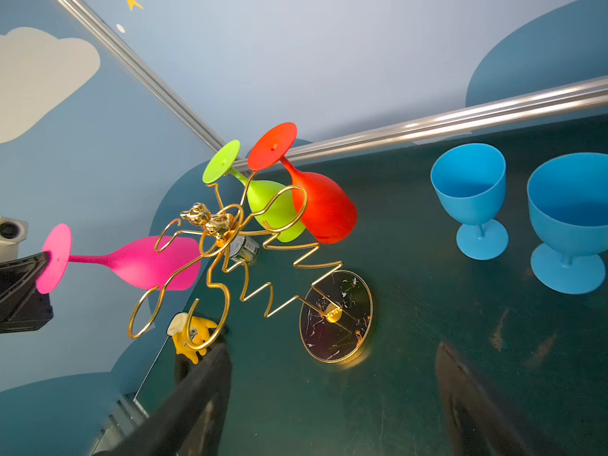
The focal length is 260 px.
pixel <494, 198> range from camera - 28.4 centimeters
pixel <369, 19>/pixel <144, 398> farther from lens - pixel <144, 398>
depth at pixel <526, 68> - 38.2 centimeters
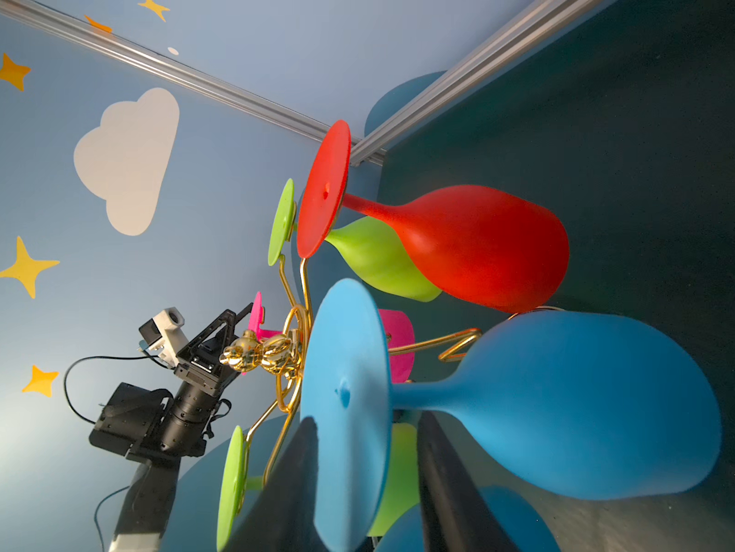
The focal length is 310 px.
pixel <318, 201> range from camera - 18.1 centimeters
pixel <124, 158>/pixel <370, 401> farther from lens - pixel <124, 158>
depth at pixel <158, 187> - 66.9 centimeters
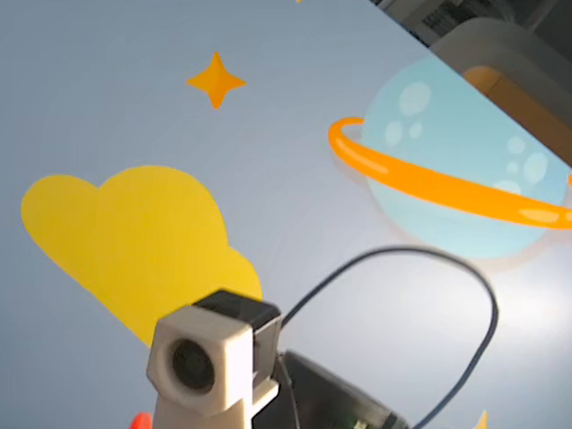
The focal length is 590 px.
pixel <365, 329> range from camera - 74.5 centimeters
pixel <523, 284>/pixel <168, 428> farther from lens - pixel <523, 284>
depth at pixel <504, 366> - 78.4 centimeters
